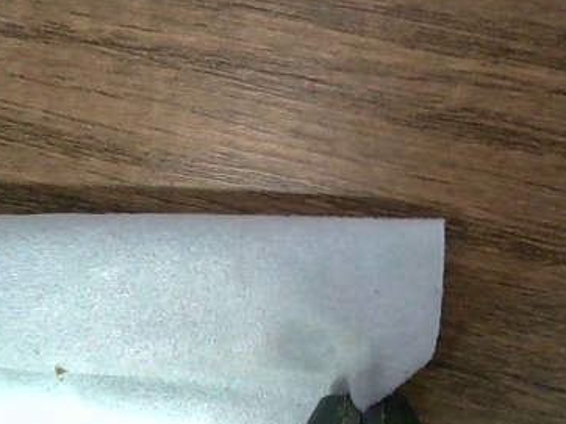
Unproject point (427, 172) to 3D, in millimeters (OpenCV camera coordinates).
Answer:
(19, -5, 80)

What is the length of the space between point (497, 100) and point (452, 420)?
0.049m

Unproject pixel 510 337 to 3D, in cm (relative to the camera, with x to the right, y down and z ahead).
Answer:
(3.3, 1.8, 8.4)

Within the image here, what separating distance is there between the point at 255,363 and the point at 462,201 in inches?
1.54

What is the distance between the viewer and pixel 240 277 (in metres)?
0.089

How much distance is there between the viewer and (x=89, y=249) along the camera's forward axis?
0.314 ft

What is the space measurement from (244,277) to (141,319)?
0.061 ft

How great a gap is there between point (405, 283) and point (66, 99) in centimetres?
5.7

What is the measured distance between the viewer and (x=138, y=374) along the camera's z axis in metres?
0.100

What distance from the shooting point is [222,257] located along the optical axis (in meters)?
0.089

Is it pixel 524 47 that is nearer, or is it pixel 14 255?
pixel 524 47

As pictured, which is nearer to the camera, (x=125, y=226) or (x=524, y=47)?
(x=524, y=47)

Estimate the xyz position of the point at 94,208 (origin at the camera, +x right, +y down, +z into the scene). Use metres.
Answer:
(-0.029, -0.001, 0.099)

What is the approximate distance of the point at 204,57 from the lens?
0.279 ft

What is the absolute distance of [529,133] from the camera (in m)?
0.075

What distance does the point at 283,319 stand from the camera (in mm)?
89

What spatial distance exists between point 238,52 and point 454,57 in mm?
29

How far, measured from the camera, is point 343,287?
0.085m

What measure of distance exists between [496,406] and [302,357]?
0.098 ft

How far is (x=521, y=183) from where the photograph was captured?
0.252ft
